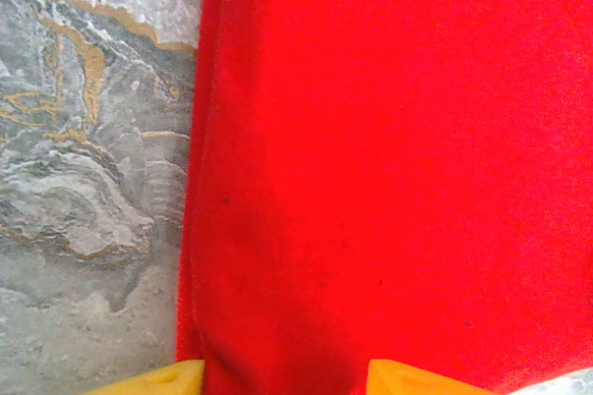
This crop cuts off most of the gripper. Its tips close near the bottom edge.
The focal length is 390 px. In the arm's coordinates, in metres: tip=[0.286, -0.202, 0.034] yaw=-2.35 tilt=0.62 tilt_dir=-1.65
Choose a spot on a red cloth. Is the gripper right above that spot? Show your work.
Red cloth: pixel (390, 203)
Where the gripper would land: (264, 362)
Error right in the image ≈ 0.043 m
Error up in the image ≈ 0.044 m
Image right, in the arm's axes = (cos(yaw), sin(yaw)) = (cos(-2.35), sin(-2.35)) = (-0.703, -0.711)
Image up, in the arm's axes = (-sin(yaw), cos(yaw)) = (0.711, -0.703)
Move = error right × image right + error up × image up = 0.043 × (-0.703, -0.711) + 0.044 × (0.711, -0.703) = (0.001, -0.062) m
New position = tip + move = (0.286, -0.202) + (0.001, -0.062) = (0.287, -0.264) m
Distance to move = √(0.001² + (-0.062)²) = 0.062 m
Lined up (within 0.02 m)? 0.062 ≥ 0.02, so no
